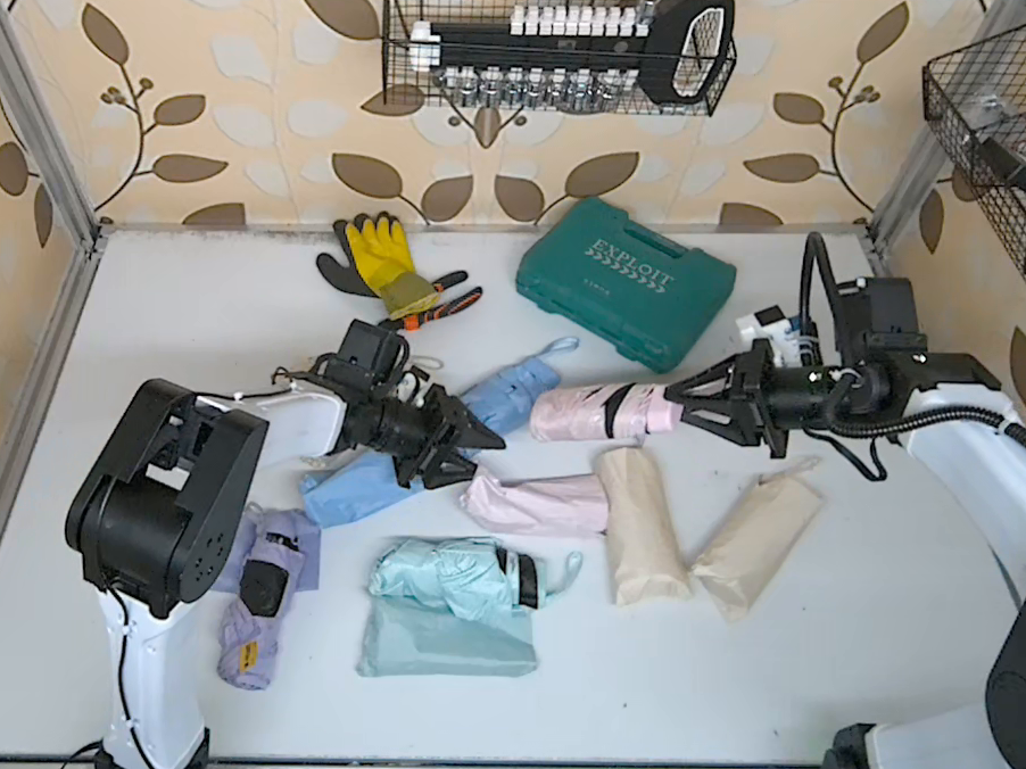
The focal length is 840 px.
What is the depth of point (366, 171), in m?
1.18
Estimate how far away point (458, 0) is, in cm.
95.5
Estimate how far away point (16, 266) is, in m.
1.09
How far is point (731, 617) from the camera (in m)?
0.87
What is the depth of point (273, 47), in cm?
103.3
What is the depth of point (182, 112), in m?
1.11
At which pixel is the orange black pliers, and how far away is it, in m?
(441, 284), 1.147 m
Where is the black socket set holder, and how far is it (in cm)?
(671, 46), 85.3 cm
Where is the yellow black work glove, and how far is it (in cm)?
(374, 259), 115.9 cm
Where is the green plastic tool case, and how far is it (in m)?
(589, 266), 1.125 m
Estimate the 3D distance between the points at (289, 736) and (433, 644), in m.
0.18
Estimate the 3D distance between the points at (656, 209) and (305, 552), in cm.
70.9
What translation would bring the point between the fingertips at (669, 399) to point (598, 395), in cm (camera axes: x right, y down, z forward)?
-6.2, -0.1, 3.8
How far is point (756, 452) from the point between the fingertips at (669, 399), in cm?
9.4
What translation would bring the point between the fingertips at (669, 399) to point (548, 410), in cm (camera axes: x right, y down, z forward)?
-11.2, 1.6, 5.4
